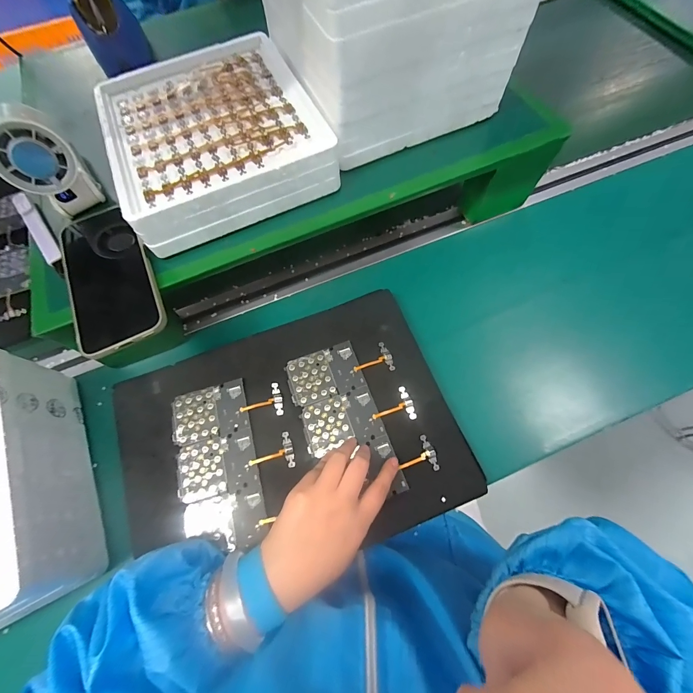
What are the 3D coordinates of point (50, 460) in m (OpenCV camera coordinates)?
(-0.277, 0.107, 0.303)

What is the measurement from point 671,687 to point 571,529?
6.4cm

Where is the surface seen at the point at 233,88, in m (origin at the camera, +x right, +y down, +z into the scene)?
(-0.121, -0.276, 0.346)

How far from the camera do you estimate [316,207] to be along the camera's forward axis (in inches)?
13.42

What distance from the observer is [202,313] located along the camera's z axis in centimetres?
42.6

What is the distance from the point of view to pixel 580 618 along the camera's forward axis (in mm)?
148

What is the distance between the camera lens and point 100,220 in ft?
1.188

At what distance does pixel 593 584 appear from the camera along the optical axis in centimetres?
17.8

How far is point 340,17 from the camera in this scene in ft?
0.774

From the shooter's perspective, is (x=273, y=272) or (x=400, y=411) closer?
(x=400, y=411)

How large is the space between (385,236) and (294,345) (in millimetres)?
209

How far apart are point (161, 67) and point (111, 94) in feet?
0.222

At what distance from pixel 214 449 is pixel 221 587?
0.124 meters

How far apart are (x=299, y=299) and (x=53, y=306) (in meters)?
0.251

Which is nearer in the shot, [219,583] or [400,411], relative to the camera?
[219,583]

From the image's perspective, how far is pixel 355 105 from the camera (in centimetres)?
29.6

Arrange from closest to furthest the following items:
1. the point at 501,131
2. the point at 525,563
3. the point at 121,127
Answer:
the point at 525,563 → the point at 121,127 → the point at 501,131

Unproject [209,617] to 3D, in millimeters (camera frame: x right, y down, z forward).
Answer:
(-99, 196, 234)

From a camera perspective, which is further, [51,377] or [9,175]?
[51,377]

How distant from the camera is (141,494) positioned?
1.064 feet

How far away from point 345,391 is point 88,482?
0.281 m

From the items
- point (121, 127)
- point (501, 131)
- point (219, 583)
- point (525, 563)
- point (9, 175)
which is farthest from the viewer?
point (501, 131)

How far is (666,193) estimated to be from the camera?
509mm
